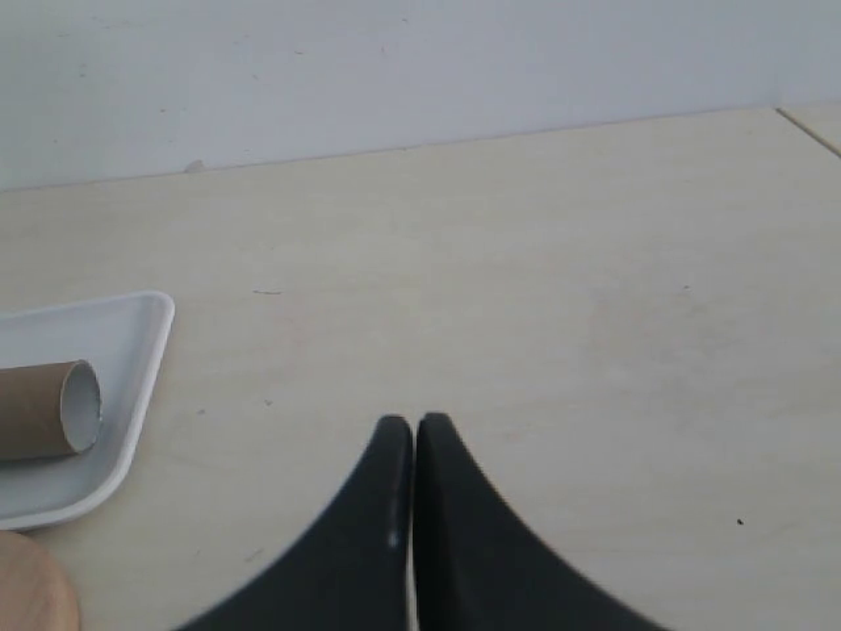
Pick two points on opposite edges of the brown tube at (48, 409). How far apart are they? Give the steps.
Real size ≈ 4.7 cm
Endpoints: (44, 365), (53, 455)
Size in the image = √((53 - 44)² + (455 - 365)²) = 90 px
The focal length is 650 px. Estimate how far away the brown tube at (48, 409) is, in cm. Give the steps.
Depth = focal length × real size / size in the image = 650 × 4.7 / 90 = 33.9 cm
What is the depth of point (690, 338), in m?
0.39
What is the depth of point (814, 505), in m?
0.29
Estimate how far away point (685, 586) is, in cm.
26.7
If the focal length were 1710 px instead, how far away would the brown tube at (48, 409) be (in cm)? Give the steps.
Depth = focal length × real size / size in the image = 1710 × 4.7 / 90 = 89.3 cm
